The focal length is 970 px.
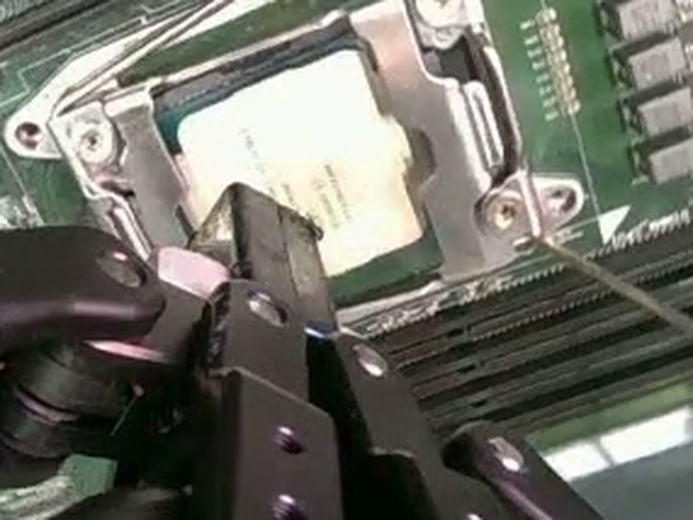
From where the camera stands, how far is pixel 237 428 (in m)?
0.089

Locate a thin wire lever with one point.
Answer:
(679, 319)

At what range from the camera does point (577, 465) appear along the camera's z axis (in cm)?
24.1

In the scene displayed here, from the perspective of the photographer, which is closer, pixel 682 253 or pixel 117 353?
pixel 117 353

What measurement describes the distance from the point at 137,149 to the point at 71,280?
88 millimetres

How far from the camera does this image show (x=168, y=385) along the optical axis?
0.365ft

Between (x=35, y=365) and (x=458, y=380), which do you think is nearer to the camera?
(x=35, y=365)

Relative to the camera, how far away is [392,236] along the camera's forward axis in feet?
0.658

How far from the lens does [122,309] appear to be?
108 mm

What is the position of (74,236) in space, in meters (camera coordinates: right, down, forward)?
(-0.032, -0.003, 0.110)

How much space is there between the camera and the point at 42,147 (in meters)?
0.190

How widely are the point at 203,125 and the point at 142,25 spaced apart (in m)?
0.022

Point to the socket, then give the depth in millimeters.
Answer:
(436, 32), 189 millimeters

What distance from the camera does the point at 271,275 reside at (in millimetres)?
143

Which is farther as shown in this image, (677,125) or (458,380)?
(458,380)

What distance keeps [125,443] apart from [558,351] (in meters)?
0.138

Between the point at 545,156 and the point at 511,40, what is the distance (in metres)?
0.026

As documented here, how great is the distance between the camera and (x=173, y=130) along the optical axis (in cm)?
18.6

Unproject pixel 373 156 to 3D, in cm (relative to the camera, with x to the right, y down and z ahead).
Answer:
(0.5, -2.0, 19.3)
